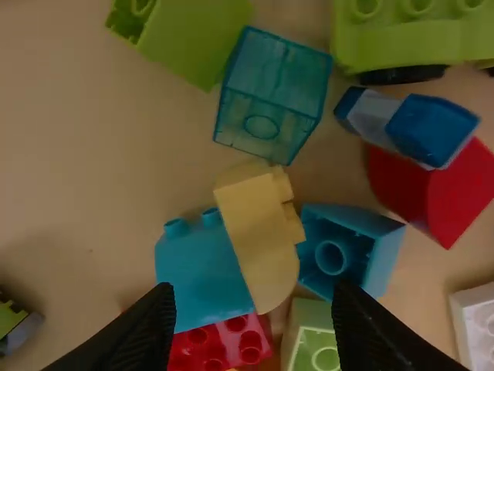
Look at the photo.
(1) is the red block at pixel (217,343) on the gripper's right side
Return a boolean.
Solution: false
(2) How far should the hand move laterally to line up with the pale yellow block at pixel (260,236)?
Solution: right: 0.002 m
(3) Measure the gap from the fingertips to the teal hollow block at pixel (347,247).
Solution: 0.042 m
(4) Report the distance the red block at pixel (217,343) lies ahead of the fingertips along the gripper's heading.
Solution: 0.011 m
